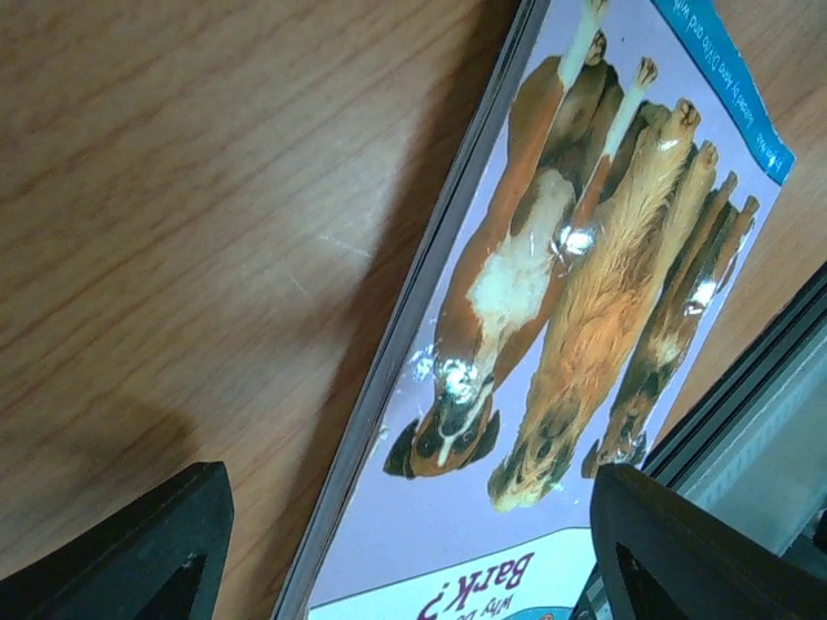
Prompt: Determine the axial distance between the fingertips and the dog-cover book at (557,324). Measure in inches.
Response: approximately 1.9 inches

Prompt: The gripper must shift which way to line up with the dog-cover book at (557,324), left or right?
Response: right

